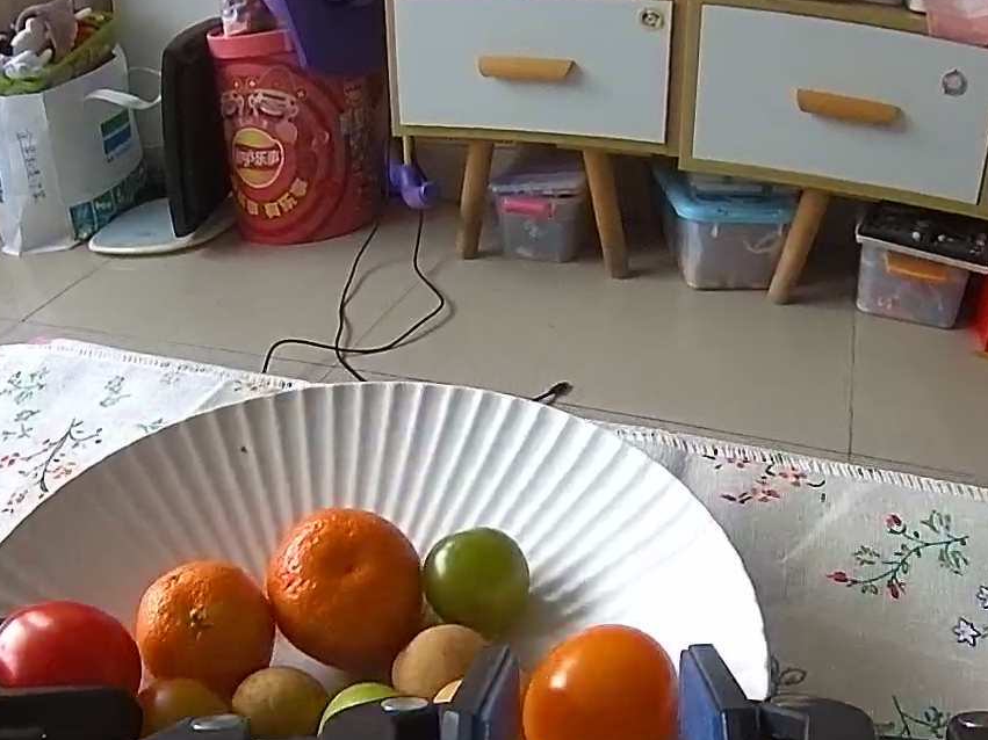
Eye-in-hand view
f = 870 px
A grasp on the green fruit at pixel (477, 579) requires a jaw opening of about 0.028 metres.
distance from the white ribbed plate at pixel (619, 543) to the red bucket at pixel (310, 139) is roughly 1.145 metres
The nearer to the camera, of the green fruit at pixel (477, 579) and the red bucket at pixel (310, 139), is the green fruit.
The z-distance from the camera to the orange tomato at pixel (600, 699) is 0.146 metres.
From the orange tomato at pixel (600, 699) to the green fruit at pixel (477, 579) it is 0.072 metres.
